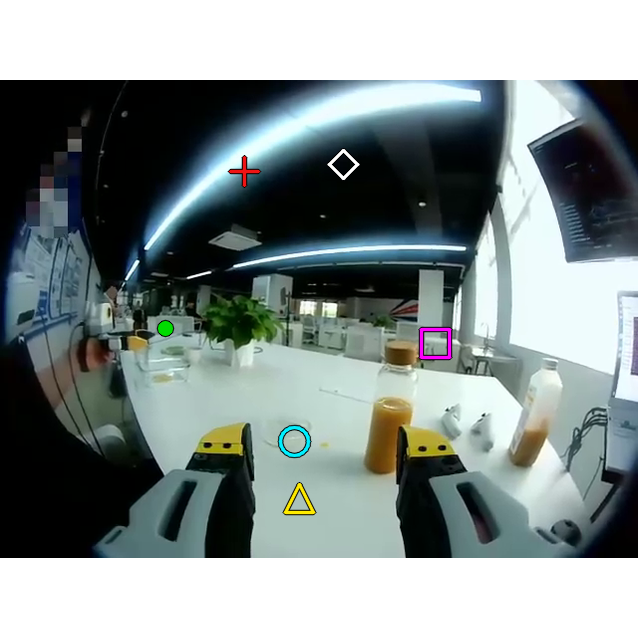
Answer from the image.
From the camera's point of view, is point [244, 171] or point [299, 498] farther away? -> Out of point [299, 498] and point [244, 171], the one further from the camera is point [244, 171].
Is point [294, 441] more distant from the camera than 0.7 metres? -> no
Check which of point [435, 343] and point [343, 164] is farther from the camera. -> Of point [435, 343] and point [343, 164], the one with the larger depth is point [435, 343].
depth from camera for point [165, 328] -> From where the picture was taken, point [165, 328] is about 1.66 metres away.
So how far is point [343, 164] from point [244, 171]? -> Taking depth into account, point [343, 164] and point [244, 171] are 1.26 metres apart.
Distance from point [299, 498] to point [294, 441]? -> The distance separating point [294, 441] and point [299, 498] is roughly 0.16 metres.
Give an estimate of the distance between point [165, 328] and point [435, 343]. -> The 3D distance between point [165, 328] and point [435, 343] comes to 3.41 metres.
